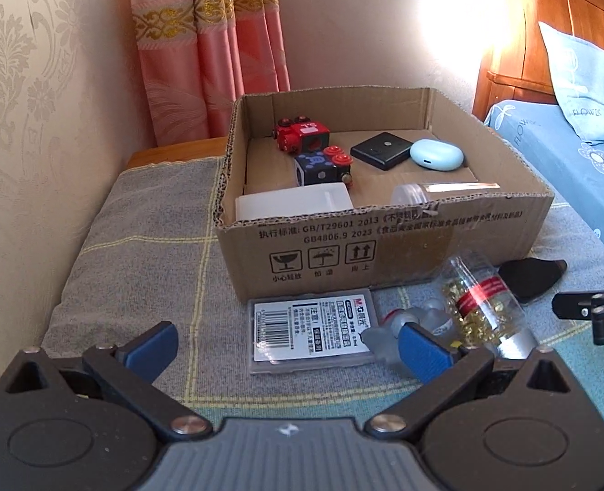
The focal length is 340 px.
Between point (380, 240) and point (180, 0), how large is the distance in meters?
0.424

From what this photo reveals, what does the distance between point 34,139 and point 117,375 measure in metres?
0.288

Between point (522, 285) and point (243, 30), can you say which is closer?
point (522, 285)

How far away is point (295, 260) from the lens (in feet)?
0.706

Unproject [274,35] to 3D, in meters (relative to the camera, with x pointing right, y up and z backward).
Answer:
(-0.057, 0.459, -0.641)

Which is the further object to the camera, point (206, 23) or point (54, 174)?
point (206, 23)

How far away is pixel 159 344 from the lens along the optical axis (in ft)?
0.374

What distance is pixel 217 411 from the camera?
187 millimetres

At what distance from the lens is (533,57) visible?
0.775m

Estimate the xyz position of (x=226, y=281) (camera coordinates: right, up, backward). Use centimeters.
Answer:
(-5.9, -2.8, -26.1)

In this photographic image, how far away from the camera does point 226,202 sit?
21.4 centimetres

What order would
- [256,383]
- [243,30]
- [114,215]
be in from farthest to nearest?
1. [243,30]
2. [114,215]
3. [256,383]

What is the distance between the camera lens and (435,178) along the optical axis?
0.319 metres

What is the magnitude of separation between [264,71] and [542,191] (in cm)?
59.3

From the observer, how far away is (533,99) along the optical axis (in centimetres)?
86.6

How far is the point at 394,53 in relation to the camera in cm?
96.0

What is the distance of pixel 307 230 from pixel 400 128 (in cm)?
29.5
